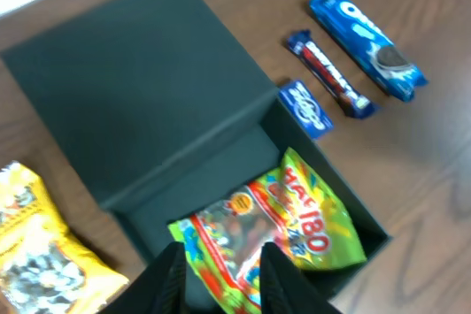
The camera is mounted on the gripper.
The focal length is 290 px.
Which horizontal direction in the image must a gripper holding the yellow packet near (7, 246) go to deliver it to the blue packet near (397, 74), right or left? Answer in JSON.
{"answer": "right"}

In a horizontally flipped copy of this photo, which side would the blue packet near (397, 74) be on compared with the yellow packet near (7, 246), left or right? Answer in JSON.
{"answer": "left"}

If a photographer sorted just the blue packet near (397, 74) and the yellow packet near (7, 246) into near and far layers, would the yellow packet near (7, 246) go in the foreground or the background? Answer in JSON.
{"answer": "the foreground"}

